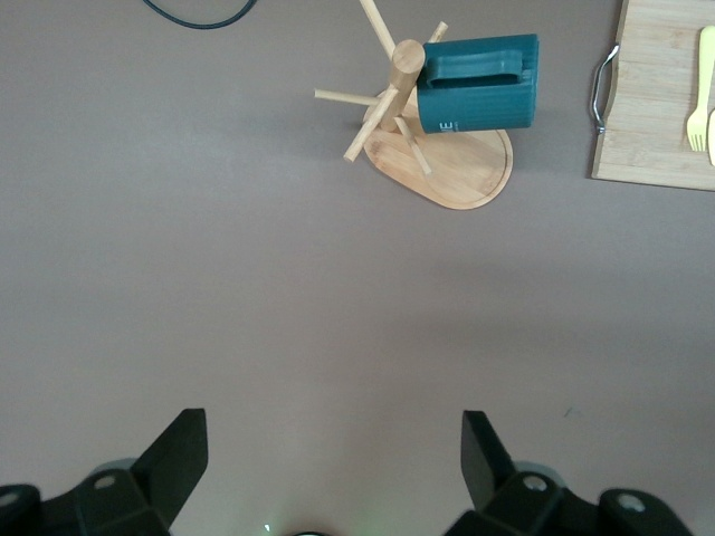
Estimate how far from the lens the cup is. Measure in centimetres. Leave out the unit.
34.9
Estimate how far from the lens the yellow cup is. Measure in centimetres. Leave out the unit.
yellow cup not visible
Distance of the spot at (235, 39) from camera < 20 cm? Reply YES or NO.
NO
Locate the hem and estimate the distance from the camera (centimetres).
not found
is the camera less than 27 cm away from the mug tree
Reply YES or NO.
NO
